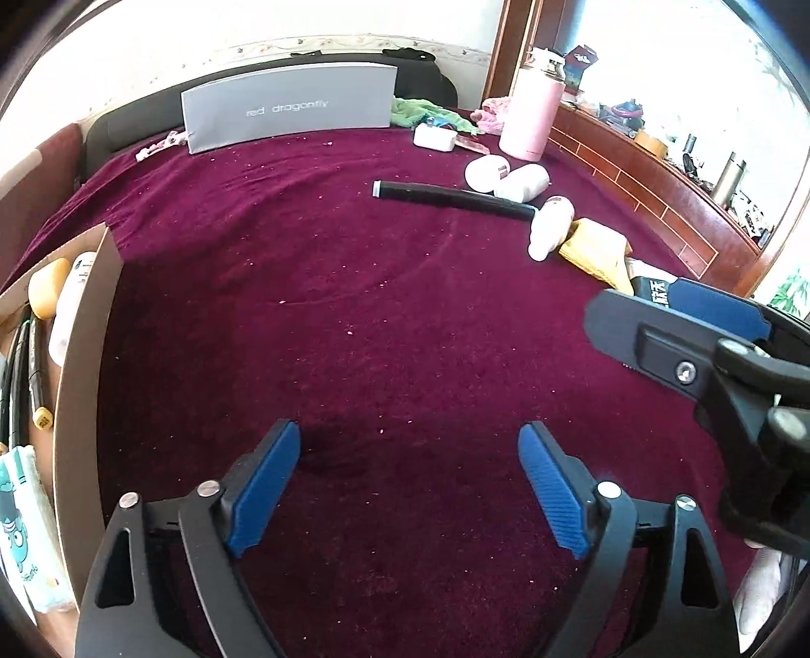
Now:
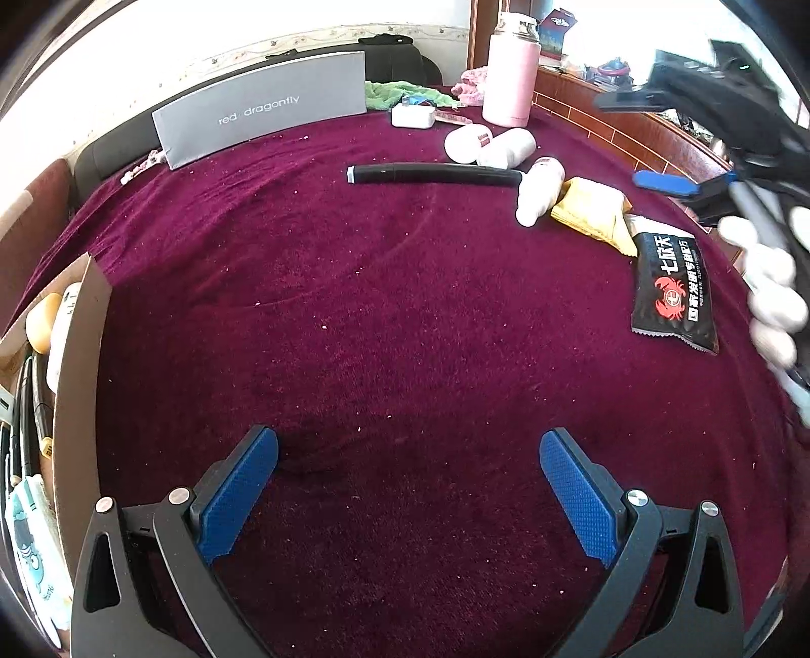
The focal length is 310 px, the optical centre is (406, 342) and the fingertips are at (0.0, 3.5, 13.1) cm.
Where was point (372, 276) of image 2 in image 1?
[396, 290]
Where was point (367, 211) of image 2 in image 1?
[391, 227]
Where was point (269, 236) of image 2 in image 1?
[295, 236]
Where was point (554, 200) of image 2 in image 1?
[563, 239]
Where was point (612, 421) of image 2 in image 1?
[602, 443]
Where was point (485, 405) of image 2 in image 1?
[495, 418]
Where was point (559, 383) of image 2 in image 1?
[558, 405]
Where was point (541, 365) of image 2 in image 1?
[544, 387]
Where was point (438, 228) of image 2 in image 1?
[457, 253]
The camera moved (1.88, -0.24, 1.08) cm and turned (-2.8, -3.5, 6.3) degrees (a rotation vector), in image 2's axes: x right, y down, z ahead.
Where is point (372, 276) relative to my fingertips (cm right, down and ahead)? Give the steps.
Match in image 1: (396, 290)
Lens distortion: small
Without the rotation = (396, 290) rotated by (2.8, 3.5, -6.3) degrees = (408, 275)
Parallax in x = 408 − 372 = 36 px
Pixels from centre = 408 − 406 = 2 px
Depth = (focal length × move right − pixels from centre × move ahead) ÷ parallax = (310 × 1.88 − 2 × 1.08) ÷ 36 = (582.8 − 2.16) ÷ 36 = 580.64 ÷ 36 = 16.1 cm
Right of the camera = (x − centre x) × depth ÷ focal length = (372 − 406) × 16.1 ÷ 310 = -1.8 cm
Down from the camera = (y − centre y) × depth ÷ focal length = (276 − 342) × 16.1 ÷ 310 = -3.4 cm
Offset = (right, down, depth) − fingertips = (-1.8, -3.4, 16.1) − (0.0, 3.5, 13.1) = (-1.8, -6.9, 3.0) cm
Between the fingers? no
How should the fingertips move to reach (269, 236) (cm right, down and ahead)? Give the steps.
Match in image 1: (295, 236)
Lens distortion: too large to triangulate
Depth ≈ 18.1 cm
Right of the camera ≈ -9.0 cm
Down from the camera ≈ -7.0 cm
Offset = (right, down, depth) − fingertips = (-9.0, -7.0, 18.1) − (0.0, 3.5, 13.1) = (-9.0, -10.5, 5.0) cm
Between the fingers? no
